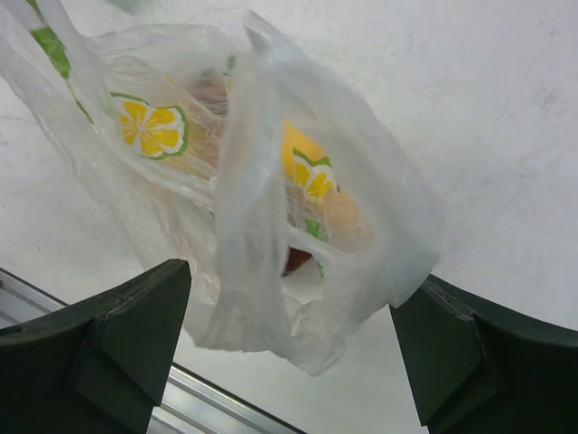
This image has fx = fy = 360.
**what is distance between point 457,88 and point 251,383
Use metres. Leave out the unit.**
0.409

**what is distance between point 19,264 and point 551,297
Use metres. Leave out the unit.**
0.614

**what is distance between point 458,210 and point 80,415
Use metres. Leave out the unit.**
0.398

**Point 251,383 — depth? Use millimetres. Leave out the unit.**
395

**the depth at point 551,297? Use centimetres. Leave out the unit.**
37.6

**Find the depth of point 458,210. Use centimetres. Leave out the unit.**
39.3

